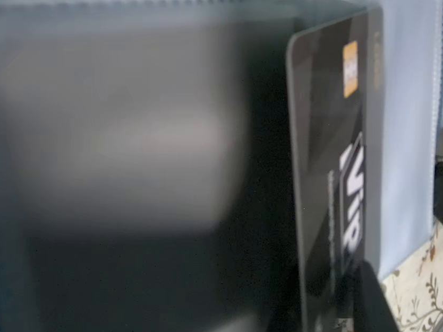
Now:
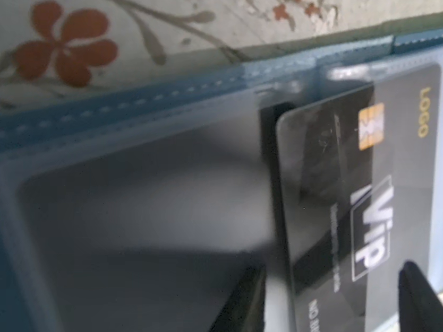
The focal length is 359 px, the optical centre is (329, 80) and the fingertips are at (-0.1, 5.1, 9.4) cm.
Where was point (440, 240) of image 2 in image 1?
[390, 219]
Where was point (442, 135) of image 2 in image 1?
[393, 88]
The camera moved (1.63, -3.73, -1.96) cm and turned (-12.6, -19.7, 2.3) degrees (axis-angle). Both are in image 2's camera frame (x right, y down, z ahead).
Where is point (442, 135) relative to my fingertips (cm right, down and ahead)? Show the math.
Same point in image 1: (393, 88)
Lens distortion: small
Corrected for the turn = (393, 88) rotated by (12.6, 19.7, -2.3) degrees = (537, -3)
Parallax in y = -3 - 135 = -138 px
Pixels from centre = -3 - 80 = -83 px
Depth = (focal length × move down - pixels from centre × move ahead) / parallax = (359 × (-3.73) - (-83) × (-1.96)) / (-138) = (-1339.07 - 162.68) / (-138) = -1501.75 / (-138) = 10.9 cm
Right of the camera = (x - centre x) × depth / focal length = (442 - 329) × 10.9 / 359 = 3.4 cm
Down from the camera = (y - centre y) × depth / focal length = (135 - 80) × 10.9 / 359 = 1.7 cm
Offset = (right, down, depth) - fingertips = (3.4, 1.7, 10.9) - (-0.1, 5.1, 9.4) = (3.5, -3.4, 1.5) cm
Would the fingertips close on that exact spot? no
